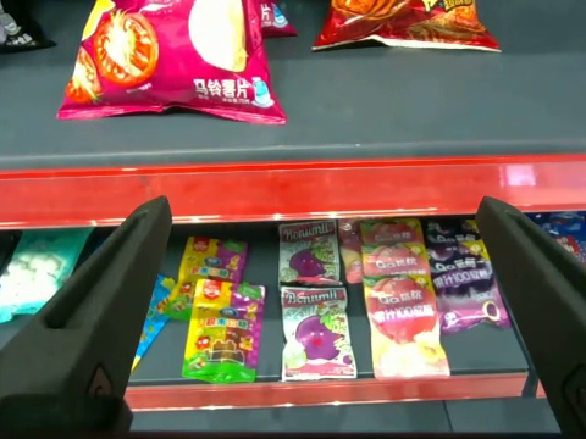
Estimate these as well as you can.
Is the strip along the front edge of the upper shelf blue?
No, it is red.

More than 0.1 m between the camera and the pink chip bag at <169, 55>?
Yes.

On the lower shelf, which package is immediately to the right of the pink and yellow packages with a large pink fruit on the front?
A dark purple package is immediately to the right of them.

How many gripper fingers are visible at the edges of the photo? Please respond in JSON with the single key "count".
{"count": 2}

